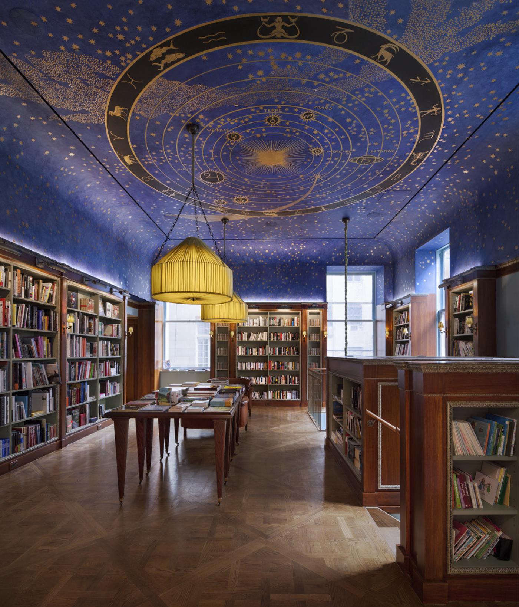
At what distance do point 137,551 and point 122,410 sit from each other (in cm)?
141

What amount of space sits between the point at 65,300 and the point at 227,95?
4124mm

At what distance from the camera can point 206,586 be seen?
107 inches

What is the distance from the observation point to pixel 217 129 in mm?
5180

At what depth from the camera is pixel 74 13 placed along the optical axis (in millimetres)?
3369

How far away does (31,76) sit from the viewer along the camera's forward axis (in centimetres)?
411

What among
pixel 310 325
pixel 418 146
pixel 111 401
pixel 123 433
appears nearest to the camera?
pixel 123 433

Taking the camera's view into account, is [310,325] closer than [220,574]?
No

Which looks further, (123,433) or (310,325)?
(310,325)

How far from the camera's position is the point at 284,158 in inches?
231

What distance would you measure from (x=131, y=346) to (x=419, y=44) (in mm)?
9828

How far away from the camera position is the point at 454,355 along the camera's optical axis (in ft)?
23.8

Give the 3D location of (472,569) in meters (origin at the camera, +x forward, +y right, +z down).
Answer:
(2.57, 1.32, 1.65)

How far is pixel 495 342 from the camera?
20.1 ft

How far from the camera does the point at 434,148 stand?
5594 mm

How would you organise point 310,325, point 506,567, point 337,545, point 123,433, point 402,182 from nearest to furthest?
point 506,567 → point 337,545 → point 123,433 → point 402,182 → point 310,325

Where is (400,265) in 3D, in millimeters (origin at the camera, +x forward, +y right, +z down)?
(10656, 3612, -985)

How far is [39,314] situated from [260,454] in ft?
12.4

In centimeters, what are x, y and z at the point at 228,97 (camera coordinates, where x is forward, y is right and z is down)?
(453, -34, -225)

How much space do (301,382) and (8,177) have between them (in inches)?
325

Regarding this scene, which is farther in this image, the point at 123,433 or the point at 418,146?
the point at 418,146

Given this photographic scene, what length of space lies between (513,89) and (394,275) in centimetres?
710

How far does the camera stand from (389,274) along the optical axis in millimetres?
11383
